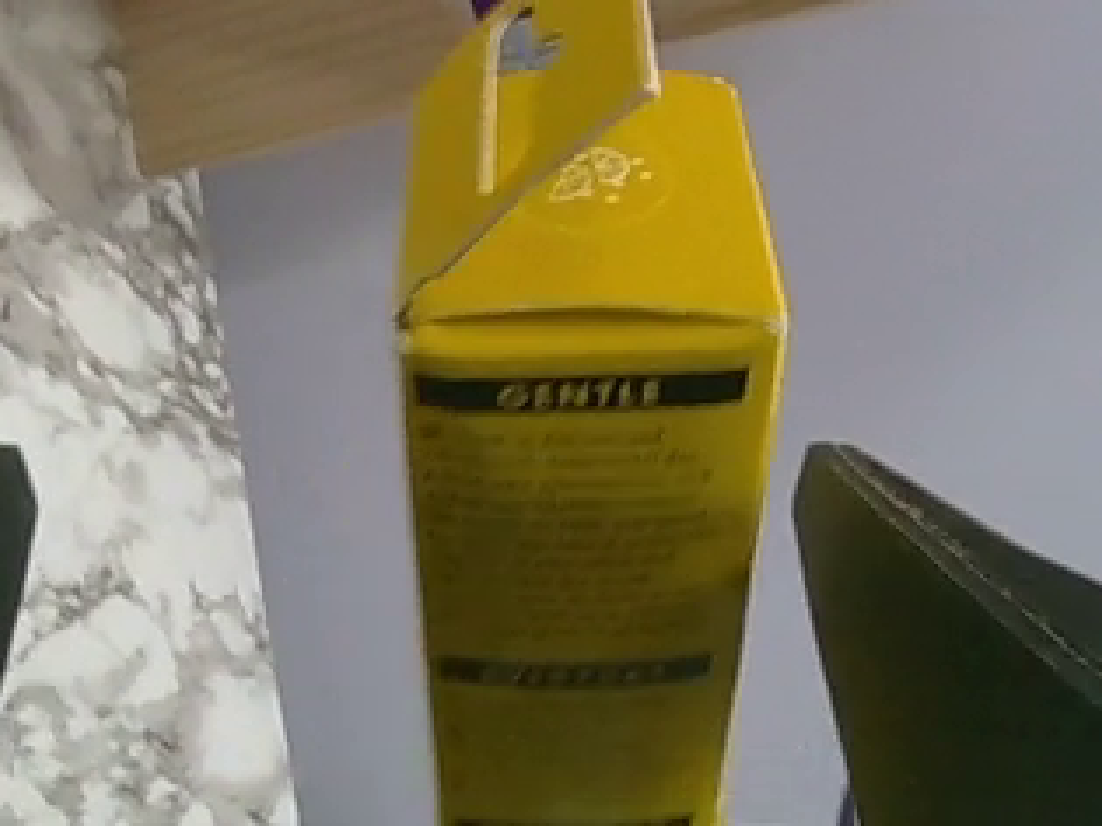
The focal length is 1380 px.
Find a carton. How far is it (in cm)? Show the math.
Location: (589, 278)
Endpoints: (415, 516), (764, 489)
Size in pixels = sqrt((764 - 415)^2 + (516 - 489)^2) = 350 px
Real size: about 3.1 cm
Distance from the camera = focal length * real size / size in pixels = 1380 * 3.1 / 350 = 12.2 cm
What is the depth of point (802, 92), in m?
0.794
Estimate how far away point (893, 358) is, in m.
0.764
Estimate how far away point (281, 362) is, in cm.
83.2
